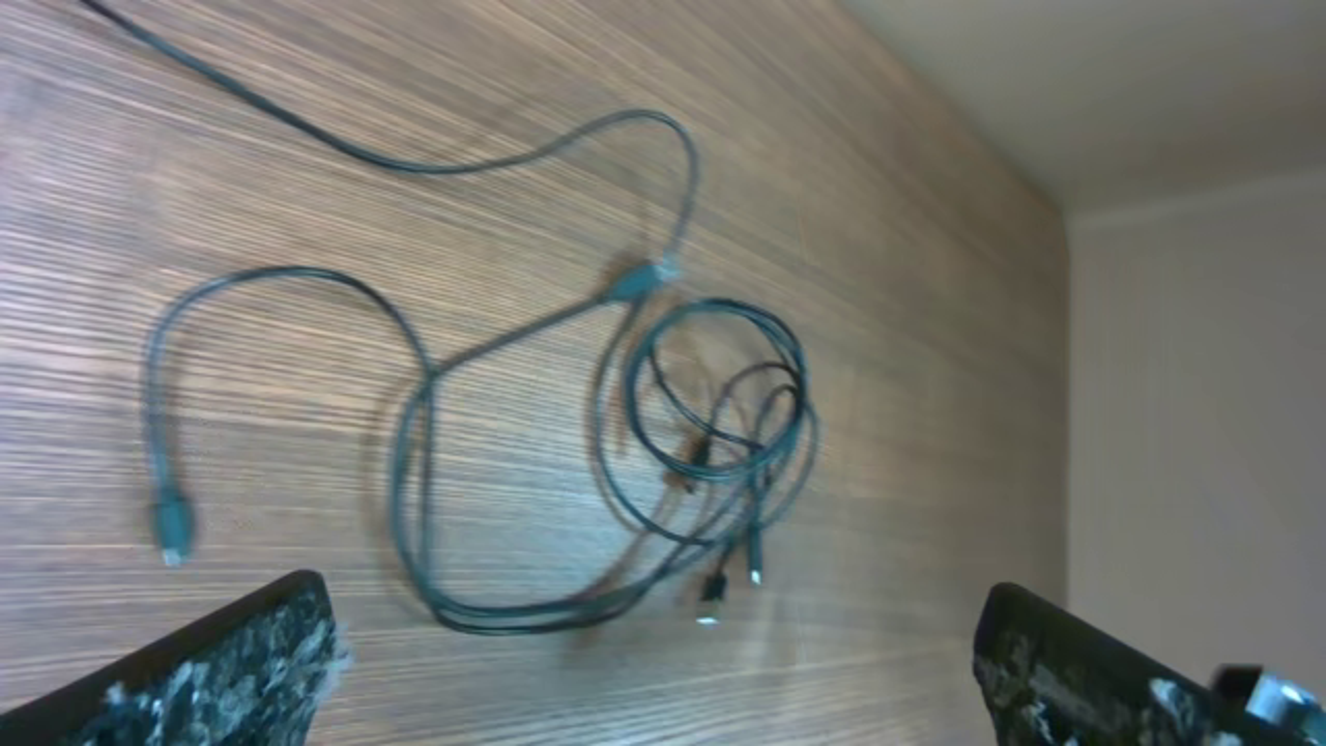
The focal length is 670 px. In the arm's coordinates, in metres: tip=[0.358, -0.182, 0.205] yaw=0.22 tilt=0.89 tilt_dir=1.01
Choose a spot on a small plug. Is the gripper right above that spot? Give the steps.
Small plug: at (715, 583)
Going straight down, the gripper lands at: (293, 511)
Gap right in the picture ≈ 0.232 m
Gap up in the picture ≈ -0.053 m
Picture right, in the arm's axes = (cos(yaw), sin(yaw)) = (cos(0.22), sin(0.22)) = (0.976, 0.218)
Picture up, in the arm's axes = (-sin(yaw), cos(yaw)) = (-0.218, 0.976)
Move = gap right × picture right + gap up × picture up = 0.232 × (0.976, 0.218) + (-0.053) × (-0.218, 0.976) = (0.238, -0.001) m
Target = tip + move = (0.358, -0.182) + (0.238, -0.001) = (0.596, -0.183) m
Length of the move = √(0.238² + (-0.001)²) = 0.238 m
Lined up (within 0.02 m)? 0.238 ≥ 0.02, so no
